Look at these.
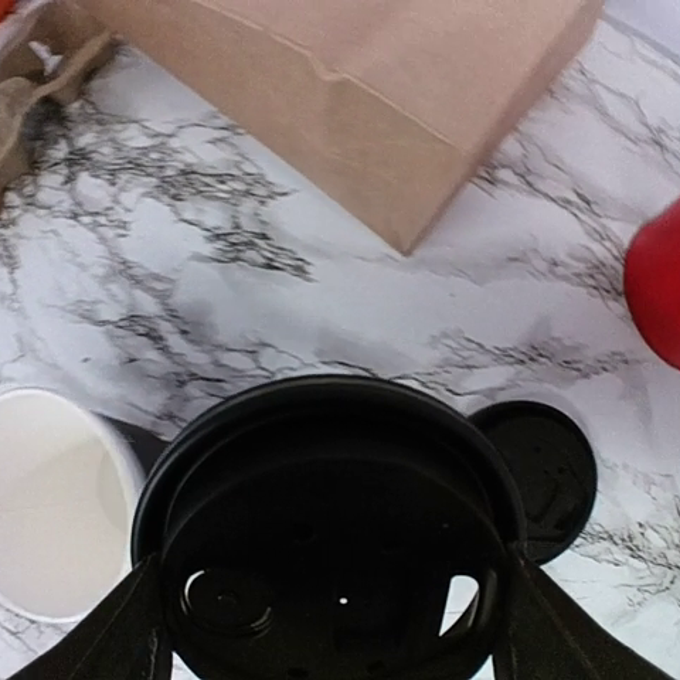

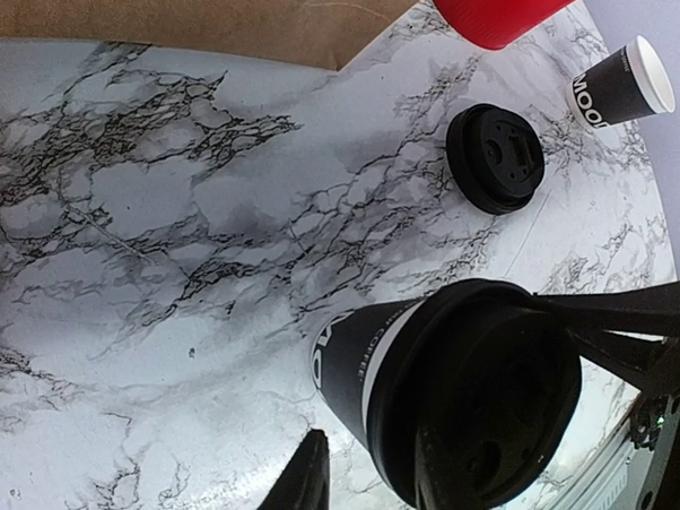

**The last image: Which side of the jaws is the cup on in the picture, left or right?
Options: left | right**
right

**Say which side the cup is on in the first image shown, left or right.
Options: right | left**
left

